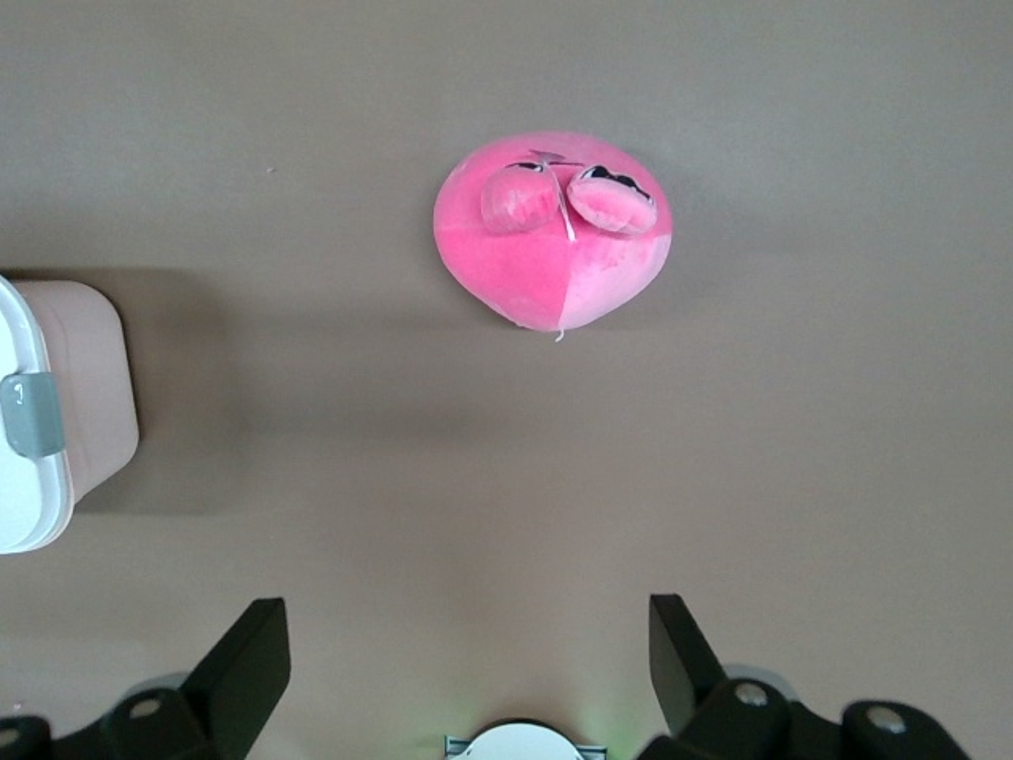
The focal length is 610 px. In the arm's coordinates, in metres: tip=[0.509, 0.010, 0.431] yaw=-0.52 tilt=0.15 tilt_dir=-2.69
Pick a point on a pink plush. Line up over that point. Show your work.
Pink plush: at (550, 222)
Going straight down, the gripper lands at: (532, 337)
Gap right in the image: about 0.018 m
Gap up in the image: about 0.104 m
Image right, in the arm's axes = (cos(yaw), sin(yaw)) = (cos(-0.52), sin(-0.52)) = (0.868, -0.497)
Image up, in the arm's axes = (-sin(yaw), cos(yaw)) = (0.497, 0.868)
Move = gap right * image right + gap up * image up = 0.018 * (0.868, -0.497) + 0.104 * (0.497, 0.868) = (0.067, 0.081) m
Goal = tip + move = (0.509, 0.010) + (0.067, 0.081) = (0.576, 0.091) m
Length of the move = sqrt(0.067^2 + 0.081^2) = 0.105 m
Lined up to begin with (within 0.02 m)? 0.105 >= 0.02, so no
